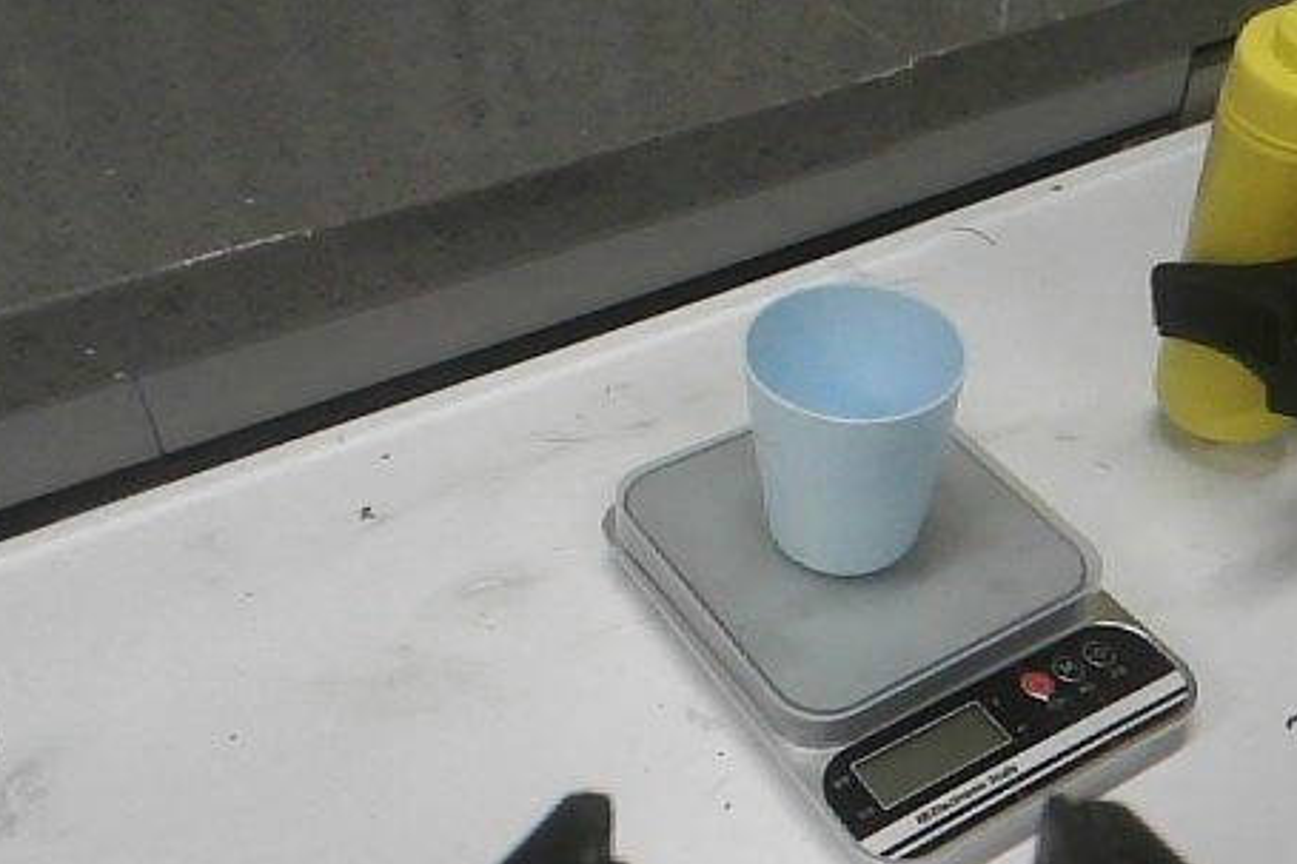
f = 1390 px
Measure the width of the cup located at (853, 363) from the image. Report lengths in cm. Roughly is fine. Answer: It's about 6 centimeters across.
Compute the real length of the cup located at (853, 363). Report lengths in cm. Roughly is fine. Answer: About 10 centimeters.
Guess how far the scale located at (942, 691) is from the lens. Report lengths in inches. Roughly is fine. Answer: About 19 inches from the camera.
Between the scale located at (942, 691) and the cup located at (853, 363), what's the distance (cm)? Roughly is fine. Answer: Close to 12 centimeters.
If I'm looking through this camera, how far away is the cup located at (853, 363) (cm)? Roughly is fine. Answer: Roughly 50 centimeters from the viewpoint.
